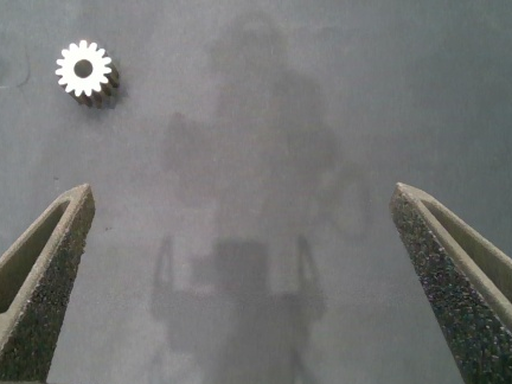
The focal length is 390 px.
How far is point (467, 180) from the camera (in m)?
0.297
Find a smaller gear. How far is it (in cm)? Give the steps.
Position in the image: (89, 77)
Edge pixels: (70, 94), (104, 53)
Span in the image = sqrt((104 - 70)^2 + (94 - 53)^2) = 53 px
Physical span ≈ 4.0 cm
Distance = focal length * physical span / span in the image = 390 * 4.0 / 53 = 29.4 cm
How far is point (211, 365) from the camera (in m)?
0.296
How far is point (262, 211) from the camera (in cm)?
30.1
